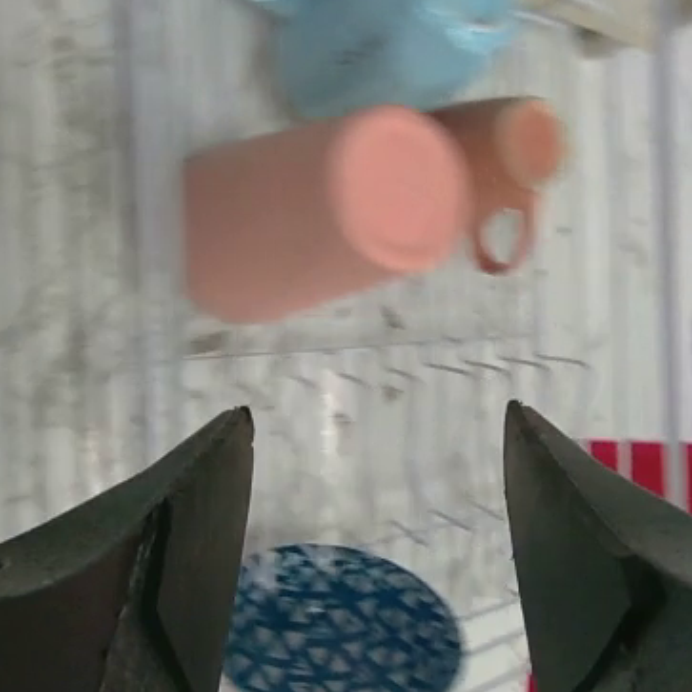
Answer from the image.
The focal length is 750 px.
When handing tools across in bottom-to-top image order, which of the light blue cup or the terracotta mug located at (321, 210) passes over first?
the terracotta mug
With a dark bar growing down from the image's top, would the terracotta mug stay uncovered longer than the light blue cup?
yes
